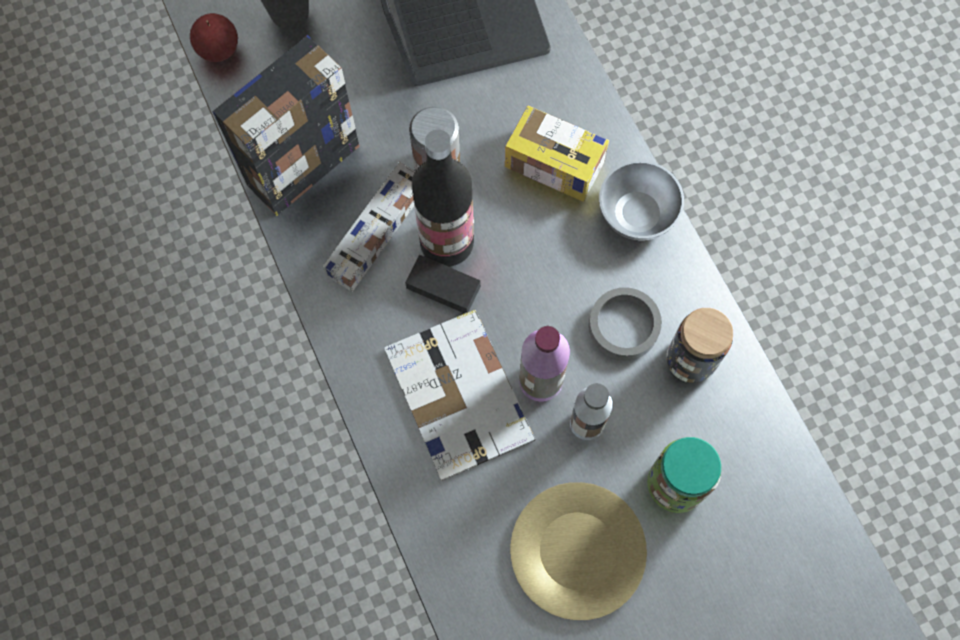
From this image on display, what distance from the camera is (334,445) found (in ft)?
7.78

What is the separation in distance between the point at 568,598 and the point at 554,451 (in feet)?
0.62

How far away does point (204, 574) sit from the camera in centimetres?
228.9

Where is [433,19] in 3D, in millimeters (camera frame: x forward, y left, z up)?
(1691, 69, 449)

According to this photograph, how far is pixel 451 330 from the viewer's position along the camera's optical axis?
1537 mm

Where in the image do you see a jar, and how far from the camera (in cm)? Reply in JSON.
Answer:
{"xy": [700, 344], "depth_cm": 141.2}

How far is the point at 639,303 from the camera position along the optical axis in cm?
155.2

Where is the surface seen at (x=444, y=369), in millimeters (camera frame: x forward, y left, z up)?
(1520, 48, -66)

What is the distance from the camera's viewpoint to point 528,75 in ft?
5.49

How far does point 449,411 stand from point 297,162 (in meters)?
0.39

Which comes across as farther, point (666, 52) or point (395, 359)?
point (666, 52)

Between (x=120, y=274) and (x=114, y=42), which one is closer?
(x=120, y=274)

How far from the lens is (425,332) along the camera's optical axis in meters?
1.54

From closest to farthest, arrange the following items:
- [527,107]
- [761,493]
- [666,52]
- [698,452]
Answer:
1. [698,452]
2. [761,493]
3. [527,107]
4. [666,52]

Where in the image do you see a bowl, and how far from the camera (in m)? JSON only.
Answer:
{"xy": [641, 200], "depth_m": 1.604}

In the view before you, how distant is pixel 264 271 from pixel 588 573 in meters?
1.30

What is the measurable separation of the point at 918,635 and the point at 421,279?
2.569 feet

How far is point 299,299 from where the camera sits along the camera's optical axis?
5.133 feet

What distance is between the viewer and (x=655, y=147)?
2.59 meters
